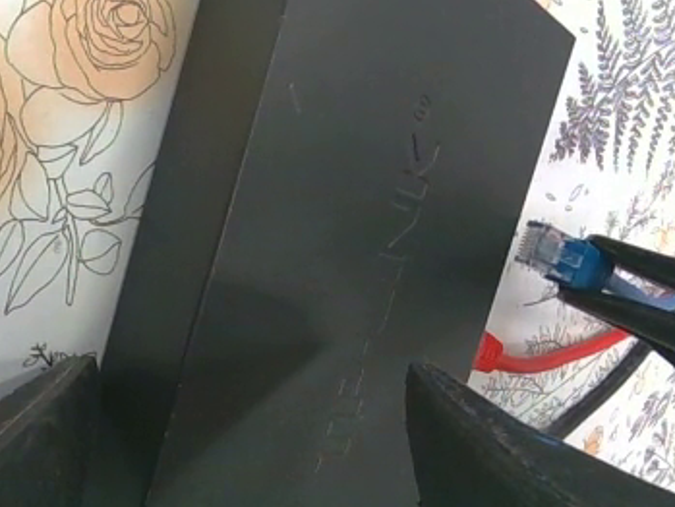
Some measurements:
The z-distance from the camera to pixel (192, 248) is 13.5 centimeters.
The range from the camera to pixel (327, 488) is 17.2 centimeters.
The range from the camera to pixel (594, 128) is 28.1 centimeters.
From the viewpoint of this photo, pixel (211, 293) is 13.3 centimeters away.
The direct distance between pixel (273, 362) and pixel (192, 248) works out to 2.9 centimeters.
Of the two, pixel (565, 163) and pixel (169, 386), the one nearest the camera is pixel (169, 386).
